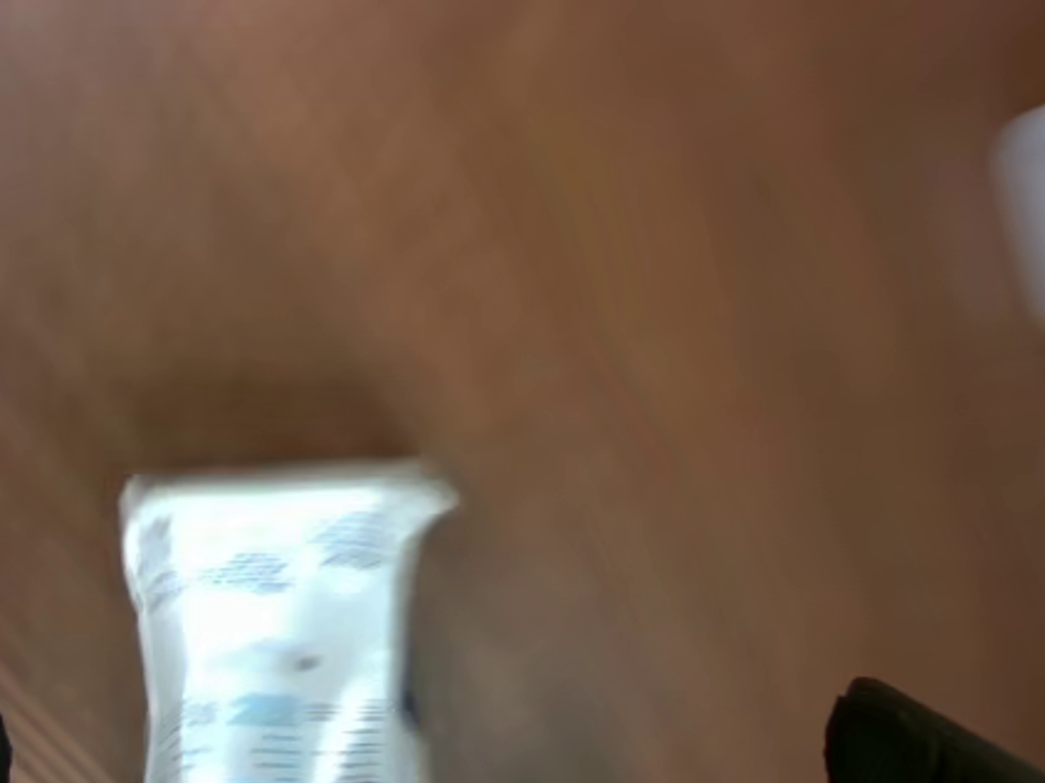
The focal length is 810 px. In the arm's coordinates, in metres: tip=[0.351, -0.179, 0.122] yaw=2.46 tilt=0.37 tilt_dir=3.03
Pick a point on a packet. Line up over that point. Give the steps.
Packet: pixel (268, 556)
Where the gripper would land: (262, 444)
Error right in the image ≈ -0.002 m
Error up in the image ≈ -0.023 m
Image right, in the arm's axes = (cos(yaw), sin(yaw)) = (cos(2.46), sin(2.46)) = (-0.777, 0.630)
Image up, in the arm's axes = (-sin(yaw), cos(yaw)) = (-0.630, -0.777)
Move = error right * image right + error up * image up = -0.002 * (-0.777, 0.630) + (-0.023) * (-0.630, -0.777) = (0.016, 0.017) m
Goal = tip + move = (0.351, -0.179) + (0.016, 0.017) = (0.367, -0.162) m
Distance to move = sqrt(0.016^2 + 0.017^2) = 0.023 m
Already lined up (within 0.02 m)? 0.023 >= 0.02, so no
